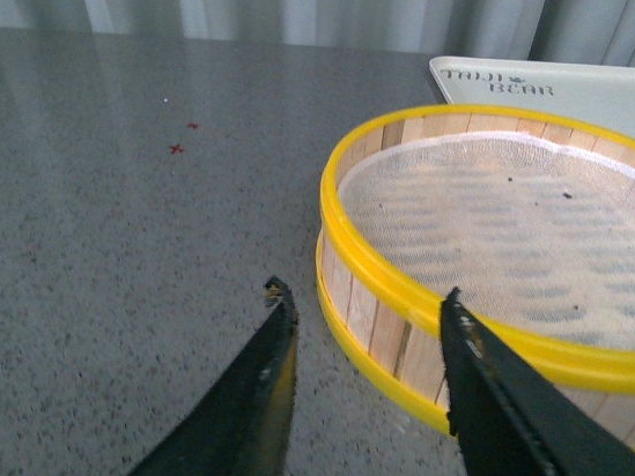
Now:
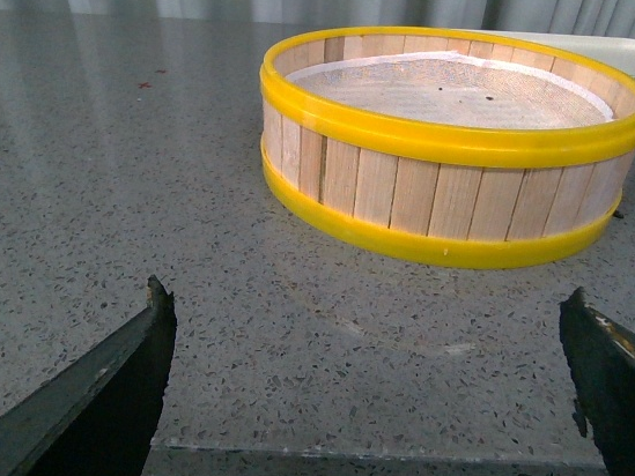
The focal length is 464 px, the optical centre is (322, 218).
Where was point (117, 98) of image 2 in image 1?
[148, 171]
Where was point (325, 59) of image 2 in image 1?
[382, 146]
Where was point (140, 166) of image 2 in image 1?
[181, 288]
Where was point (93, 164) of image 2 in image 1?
[129, 283]
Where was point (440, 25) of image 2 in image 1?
[486, 54]
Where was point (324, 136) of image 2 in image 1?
[408, 324]
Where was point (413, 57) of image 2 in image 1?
[478, 136]
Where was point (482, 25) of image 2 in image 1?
[531, 54]
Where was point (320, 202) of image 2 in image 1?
[396, 377]
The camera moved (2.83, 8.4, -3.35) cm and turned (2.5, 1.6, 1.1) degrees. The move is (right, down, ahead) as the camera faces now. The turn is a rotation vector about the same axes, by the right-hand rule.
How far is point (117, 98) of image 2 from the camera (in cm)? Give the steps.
In image 1: (148, 171)
Lens distortion: small
With the camera's turn undone = (148, 171) rotated by (-2.5, -1.6, -1.1) degrees = (133, 194)
Disparity in y = 194 − 98 = 96 px
Pixels from centre = 194 − 218 = -24 px
Depth = (focal length × move down − pixels from centre × move ahead) / disparity = (464 × 8.4 − (-24) × (-3.35)) / 96 = (3897.6 − 80.4) / 96 = 3817.2 / 96 = 39.8 cm
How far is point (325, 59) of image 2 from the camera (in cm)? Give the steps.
In image 1: (382, 146)
Lens distortion: small
With the camera's turn undone = (382, 146) rotated by (-2.5, -1.6, -1.1) degrees = (367, 166)
Disparity in y = 166 − 59 = 107 px
Pixels from centre = 166 − 218 = -52 px
Depth = (focal length × move down − pixels from centre × move ahead) / disparity = (464 × 8.4 − (-52) × (-3.35)) / 107 = (3897.6 − 174.2) / 107 = 3723.4 / 107 = 34.8 cm
